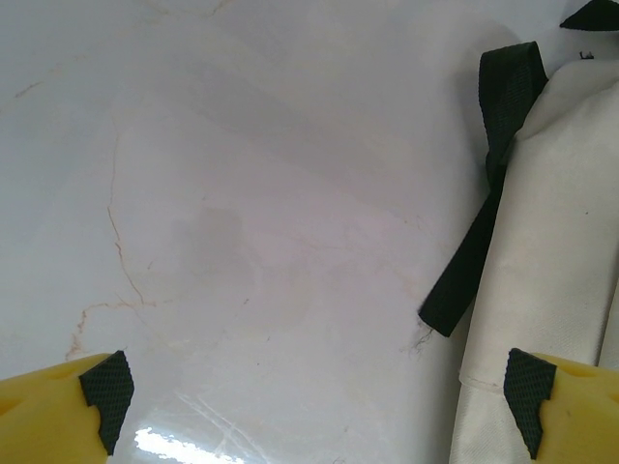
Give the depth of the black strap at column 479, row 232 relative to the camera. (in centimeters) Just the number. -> 22.4
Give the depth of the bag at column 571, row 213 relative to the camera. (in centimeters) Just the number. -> 18.4
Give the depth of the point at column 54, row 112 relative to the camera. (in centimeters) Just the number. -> 17.1
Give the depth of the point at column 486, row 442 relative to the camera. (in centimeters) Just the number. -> 19.0
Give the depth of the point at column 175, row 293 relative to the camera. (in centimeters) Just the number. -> 18.4
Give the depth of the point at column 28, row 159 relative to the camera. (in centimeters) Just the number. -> 16.8
